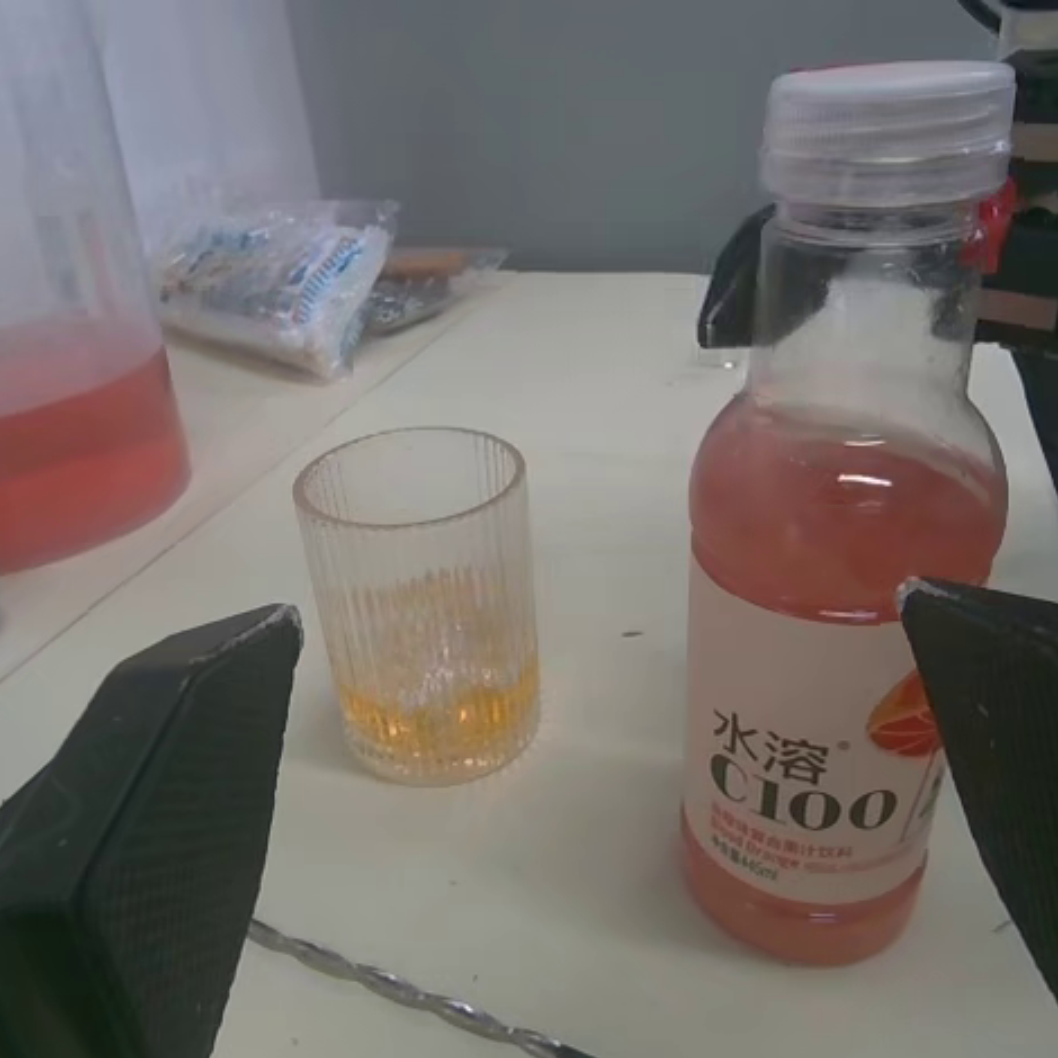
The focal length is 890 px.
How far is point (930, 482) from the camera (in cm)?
16.0
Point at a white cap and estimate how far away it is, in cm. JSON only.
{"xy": [876, 133], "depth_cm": 13.4}
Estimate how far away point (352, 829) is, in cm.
26.6
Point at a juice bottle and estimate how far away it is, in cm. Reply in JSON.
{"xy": [847, 478], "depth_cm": 16.3}
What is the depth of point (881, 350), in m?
0.15
